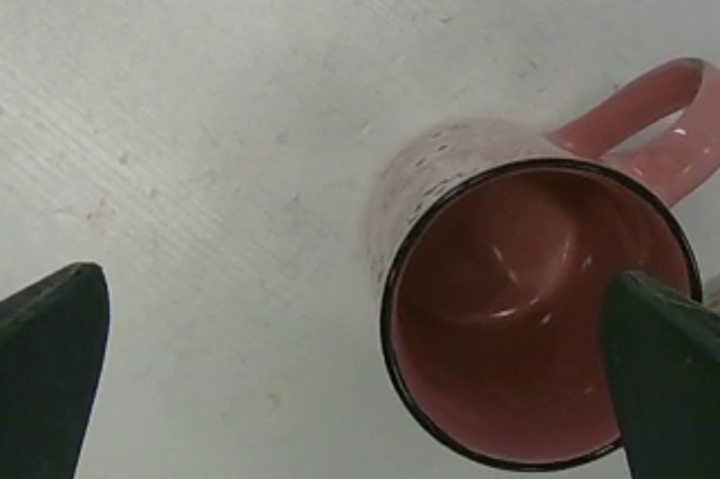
1. If a zoomed-in crop is centered on the handle at (685,153) and I want it on the mug at (501,227) instead, which way do I slide the crop, right or left?
Left.
2. Sideways bump of the mug at (501,227) with the gripper: leading edge is right or left, camera view?
Right.
3. If an object at the centre and the handle at (685,153) were listed from right to left, would the handle at (685,153) be listed after or before the centre object?
Before.
4. If the camera moved only as far as the mug at (501,227) is away, would it still fall short of the handle at (685,153)?
No.
